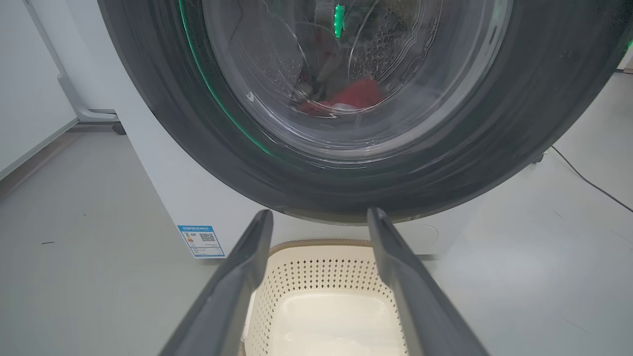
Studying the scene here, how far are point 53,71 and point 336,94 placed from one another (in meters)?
1.062

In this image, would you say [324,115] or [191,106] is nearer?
[191,106]

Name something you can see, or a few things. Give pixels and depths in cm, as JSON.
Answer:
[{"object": "clothes", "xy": [358, 93], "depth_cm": 37.0}]

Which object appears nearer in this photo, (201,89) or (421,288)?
(421,288)

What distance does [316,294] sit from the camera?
48.3 centimetres

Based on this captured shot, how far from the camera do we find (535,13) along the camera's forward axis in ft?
0.696

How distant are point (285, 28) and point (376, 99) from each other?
0.161 meters

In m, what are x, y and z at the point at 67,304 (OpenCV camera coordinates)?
(-0.492, 0.221, 0.445)

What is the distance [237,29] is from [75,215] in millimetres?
701

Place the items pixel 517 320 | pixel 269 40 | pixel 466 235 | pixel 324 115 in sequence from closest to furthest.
1. pixel 269 40
2. pixel 324 115
3. pixel 517 320
4. pixel 466 235

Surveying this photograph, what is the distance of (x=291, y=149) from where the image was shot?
32.1 cm

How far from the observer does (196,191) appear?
14.87 inches

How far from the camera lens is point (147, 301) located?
1.515ft

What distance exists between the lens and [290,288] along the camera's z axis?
468mm

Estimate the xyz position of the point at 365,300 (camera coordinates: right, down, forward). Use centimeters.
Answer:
(9.5, 21.7, 47.9)

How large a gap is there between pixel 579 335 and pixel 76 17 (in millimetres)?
918

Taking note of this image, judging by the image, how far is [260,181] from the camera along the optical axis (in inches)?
12.99

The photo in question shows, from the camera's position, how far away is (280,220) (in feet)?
1.410
